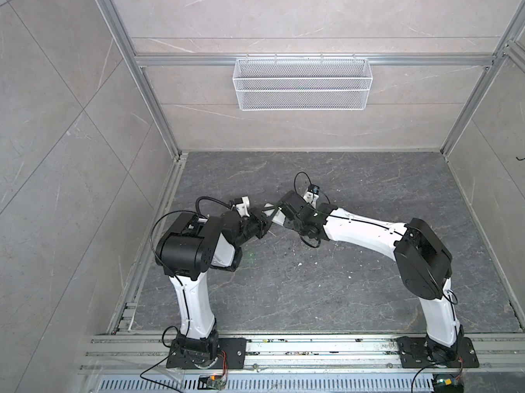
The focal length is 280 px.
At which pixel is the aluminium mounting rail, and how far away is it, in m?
(105, 354), 0.761 m
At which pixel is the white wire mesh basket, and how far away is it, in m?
(337, 86), 0.902 m
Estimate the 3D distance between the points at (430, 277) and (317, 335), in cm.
42.8
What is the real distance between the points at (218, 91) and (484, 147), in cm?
99.6
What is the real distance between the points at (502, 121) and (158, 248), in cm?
108.9
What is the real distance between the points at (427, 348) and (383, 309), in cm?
13.8
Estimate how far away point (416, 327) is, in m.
0.80
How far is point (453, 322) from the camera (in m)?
0.62
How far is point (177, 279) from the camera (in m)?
0.55
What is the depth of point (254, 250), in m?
0.94
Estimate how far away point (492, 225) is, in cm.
100.7
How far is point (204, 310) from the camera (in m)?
0.63
